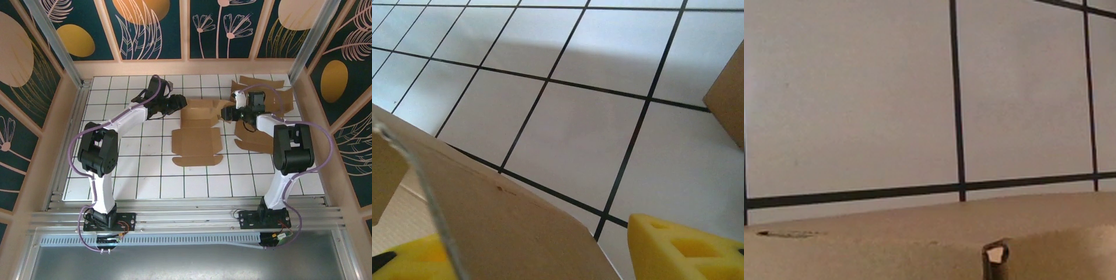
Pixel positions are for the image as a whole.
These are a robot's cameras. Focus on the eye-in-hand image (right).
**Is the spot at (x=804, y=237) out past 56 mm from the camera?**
yes

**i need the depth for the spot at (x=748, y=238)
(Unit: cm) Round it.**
Looks like 16 cm.

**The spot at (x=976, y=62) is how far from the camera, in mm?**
Approximately 273 mm.

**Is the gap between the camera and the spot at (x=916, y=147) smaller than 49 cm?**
yes

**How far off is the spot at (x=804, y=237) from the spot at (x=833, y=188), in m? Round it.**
Somewhere around 0.10 m.

